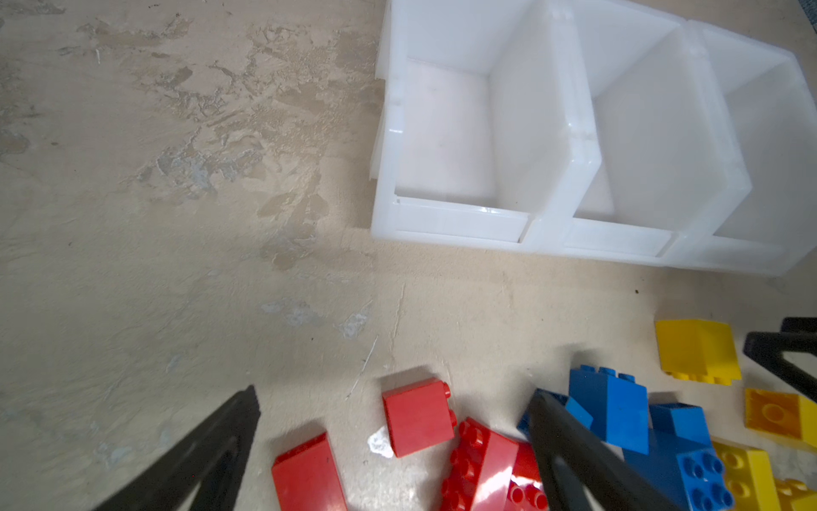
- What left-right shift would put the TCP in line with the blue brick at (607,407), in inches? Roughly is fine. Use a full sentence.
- With respect to the gripper tips, the lateral displacement of the blue brick at (607,407) is 6 inches right.
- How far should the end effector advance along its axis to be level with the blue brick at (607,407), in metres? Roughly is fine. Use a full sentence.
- The approach-axis offset between the TCP and the blue brick at (607,407) is 0.06 metres.
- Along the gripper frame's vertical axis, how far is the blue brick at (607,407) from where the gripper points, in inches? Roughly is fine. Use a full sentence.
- The TCP, moving up or down in the end effector's frame to center on the blue brick at (607,407), needs to go 3 inches down.
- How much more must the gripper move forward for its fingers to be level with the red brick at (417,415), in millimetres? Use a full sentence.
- For the fingertips to be even with the red brick at (417,415), the arm must advance 52 millimetres.
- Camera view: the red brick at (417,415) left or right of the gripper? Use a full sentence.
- To reach the red brick at (417,415), the hand has to go right.
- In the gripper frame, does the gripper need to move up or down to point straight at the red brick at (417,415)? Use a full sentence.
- In gripper coordinates, the vertical direction toward the red brick at (417,415) is down.
